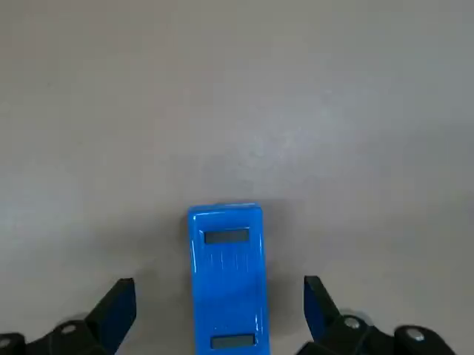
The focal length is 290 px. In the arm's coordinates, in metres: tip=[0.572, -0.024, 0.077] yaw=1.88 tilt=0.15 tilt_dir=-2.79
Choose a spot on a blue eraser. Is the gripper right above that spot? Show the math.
Blue eraser: at (224, 266)
Spot straight below the gripper: (225, 261)
Gap right in the picture ≈ -0.001 m
Gap up in the picture ≈ -0.003 m
Picture right, in the arm's axes = (cos(yaw), sin(yaw)) = (cos(1.88), sin(1.88)) = (-0.304, 0.953)
Picture up, in the arm's axes = (-sin(yaw), cos(yaw)) = (-0.953, -0.304)
Move = gap right × picture right + gap up × picture up = -0.001 × (-0.304, 0.953) + (-0.003) × (-0.953, -0.304) = (0.003, 0.000) m
Goal = tip + move = (0.572, -0.024) + (0.003, 0.000) = (0.575, -0.024) m
Length of the move = √(0.003² + 0.000²) = 0.003 m
Lined up (within 0.02 m)? 0.003 < 0.02, so yes
